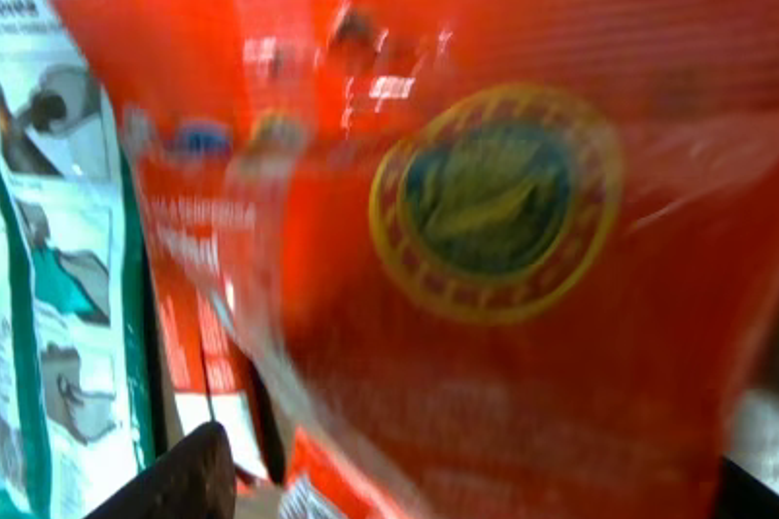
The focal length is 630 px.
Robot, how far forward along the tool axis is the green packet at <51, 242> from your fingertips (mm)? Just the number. 115
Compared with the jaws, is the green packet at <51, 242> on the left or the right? left
